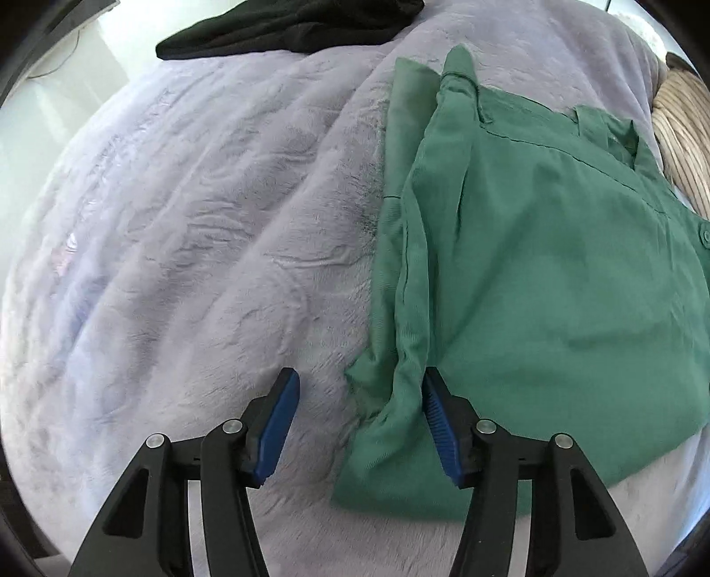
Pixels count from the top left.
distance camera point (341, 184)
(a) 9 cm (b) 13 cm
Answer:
b
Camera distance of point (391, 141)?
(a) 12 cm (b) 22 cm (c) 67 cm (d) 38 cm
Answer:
a
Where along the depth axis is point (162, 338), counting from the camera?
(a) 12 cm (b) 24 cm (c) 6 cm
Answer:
a
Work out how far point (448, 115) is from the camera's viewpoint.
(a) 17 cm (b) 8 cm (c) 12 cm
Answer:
c
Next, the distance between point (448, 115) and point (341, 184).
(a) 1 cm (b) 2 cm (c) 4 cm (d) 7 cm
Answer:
d
